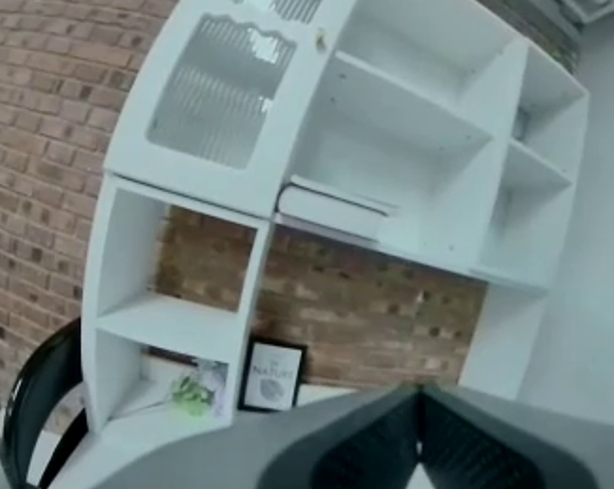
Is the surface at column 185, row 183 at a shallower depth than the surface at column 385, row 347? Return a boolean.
true
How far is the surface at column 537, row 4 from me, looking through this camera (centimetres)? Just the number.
80.2
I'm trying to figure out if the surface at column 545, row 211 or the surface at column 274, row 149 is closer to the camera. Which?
surface at column 274, row 149
